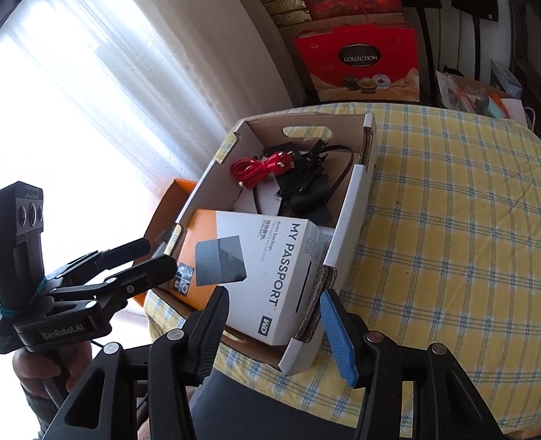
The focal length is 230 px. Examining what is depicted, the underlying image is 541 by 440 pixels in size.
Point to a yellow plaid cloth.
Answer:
[445,246]

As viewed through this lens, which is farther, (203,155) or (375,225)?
(203,155)

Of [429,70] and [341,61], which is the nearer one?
[341,61]

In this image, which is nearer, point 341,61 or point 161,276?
point 161,276

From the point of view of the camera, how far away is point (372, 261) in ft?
0.644

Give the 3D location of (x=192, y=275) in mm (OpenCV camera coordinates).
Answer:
(-78, 55, 213)

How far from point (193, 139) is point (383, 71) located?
54.1 cm

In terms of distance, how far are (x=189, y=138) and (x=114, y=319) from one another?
0.510 m

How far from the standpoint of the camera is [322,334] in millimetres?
157

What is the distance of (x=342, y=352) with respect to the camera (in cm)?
7.2

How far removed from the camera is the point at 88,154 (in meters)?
0.354

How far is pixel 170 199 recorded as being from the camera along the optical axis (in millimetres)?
514

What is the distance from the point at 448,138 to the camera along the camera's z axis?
0.219 meters

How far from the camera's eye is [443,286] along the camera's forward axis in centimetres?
15.3

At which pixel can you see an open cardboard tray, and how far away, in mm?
(353, 209), 162 mm

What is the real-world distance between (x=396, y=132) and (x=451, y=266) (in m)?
0.191

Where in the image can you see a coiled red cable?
[254,169]

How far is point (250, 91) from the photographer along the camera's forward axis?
48.7 centimetres

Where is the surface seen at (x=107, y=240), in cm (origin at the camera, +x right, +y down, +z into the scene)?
(-39.3, 4.3, 44.5)

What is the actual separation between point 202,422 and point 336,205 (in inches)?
11.64
